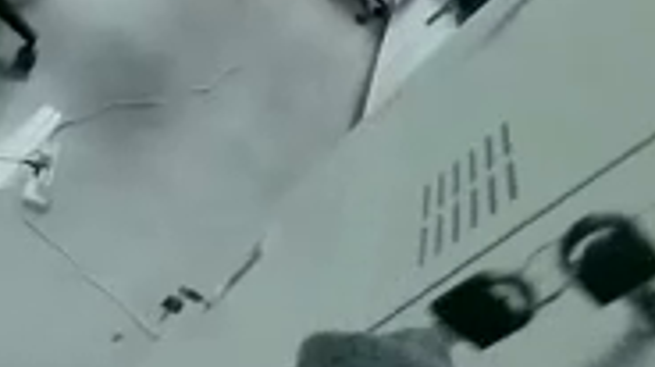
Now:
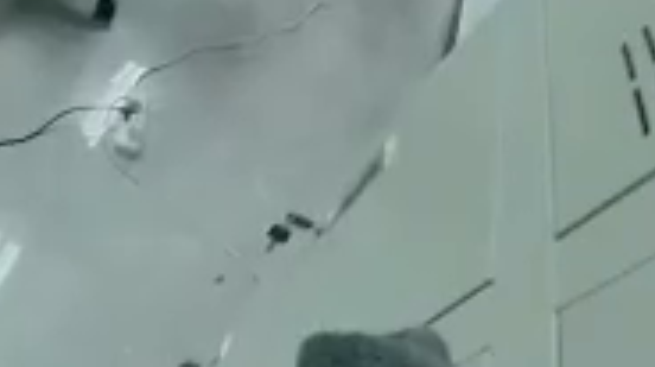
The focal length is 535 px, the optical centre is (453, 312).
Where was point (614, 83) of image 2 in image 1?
[416, 217]
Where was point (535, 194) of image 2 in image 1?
[352, 302]
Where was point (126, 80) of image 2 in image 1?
[39, 132]
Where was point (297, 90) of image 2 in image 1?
[205, 153]
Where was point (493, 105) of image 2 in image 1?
[342, 216]
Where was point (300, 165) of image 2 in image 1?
[203, 229]
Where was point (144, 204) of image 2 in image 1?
[47, 259]
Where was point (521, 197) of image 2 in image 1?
[343, 303]
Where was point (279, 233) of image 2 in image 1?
[172, 303]
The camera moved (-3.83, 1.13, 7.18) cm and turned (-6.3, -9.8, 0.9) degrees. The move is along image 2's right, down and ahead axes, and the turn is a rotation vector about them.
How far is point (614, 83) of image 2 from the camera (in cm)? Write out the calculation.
Match in image 1: (416, 217)
Lens distortion: too large to triangulate
Estimated depth ≈ 19.8 cm
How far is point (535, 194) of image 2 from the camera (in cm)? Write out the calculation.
Match in image 1: (352, 302)
Lens distortion: small
Corrected for the turn = (352, 302) rotated by (6.3, 9.8, -0.9) degrees = (444, 244)
Parallax in x = 444 - 535 = -91 px
Pixels from centre = 444 - 453 = -9 px
Depth = (focal length × move right - pixels from centre × move ahead) / parallax = (535 × (-3.83) - (-9) × 7.18) / (-91) = (-2049.05 - (-64.62)) / (-91) = -1984.43 / (-91) = 21.8 cm
